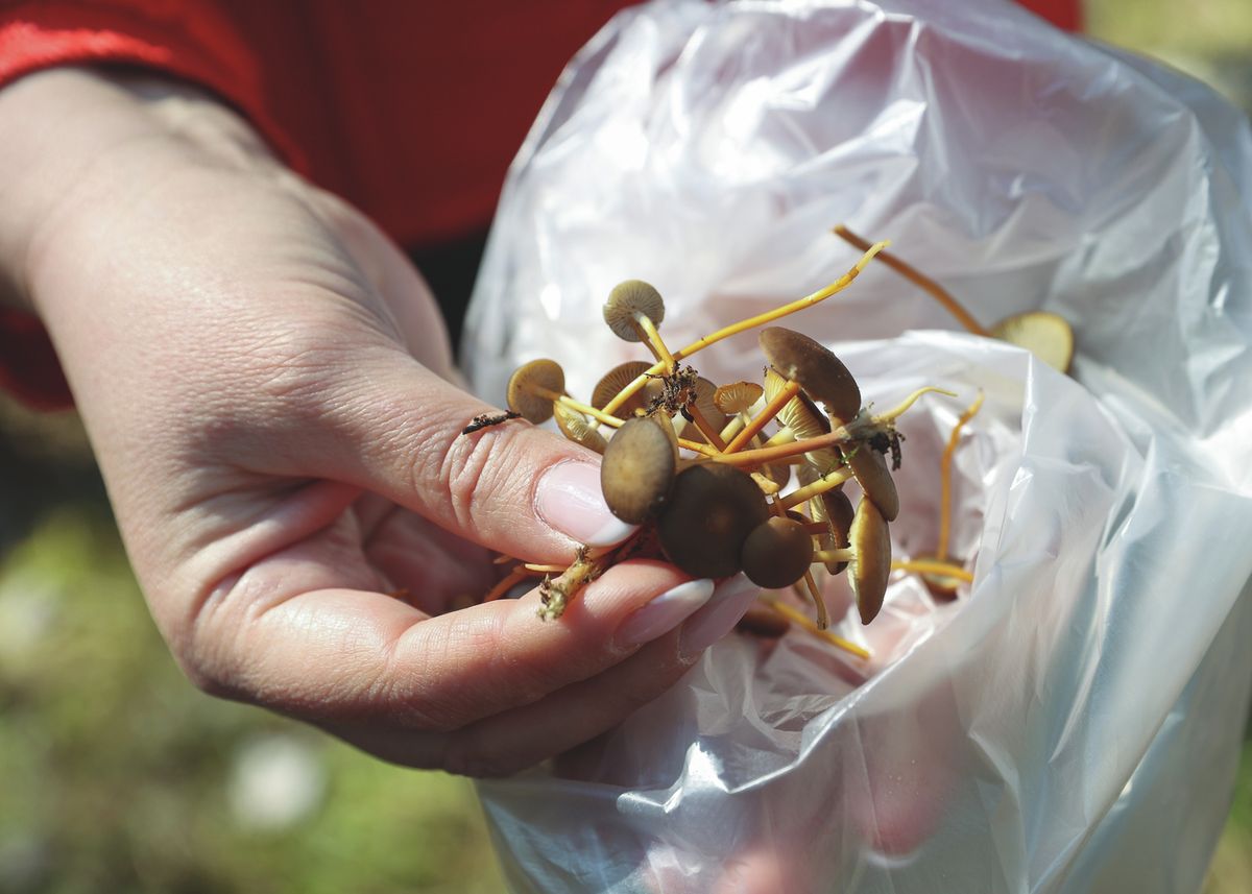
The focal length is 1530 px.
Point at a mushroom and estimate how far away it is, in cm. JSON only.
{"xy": [1009, 330], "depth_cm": 26.9}
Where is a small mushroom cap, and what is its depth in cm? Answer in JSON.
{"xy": [870, 558], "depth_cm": 18.6}
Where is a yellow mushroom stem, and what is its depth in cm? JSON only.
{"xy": [747, 324], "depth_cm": 21.3}
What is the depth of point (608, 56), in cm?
29.5
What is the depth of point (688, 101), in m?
0.28
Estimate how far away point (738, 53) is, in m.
0.28
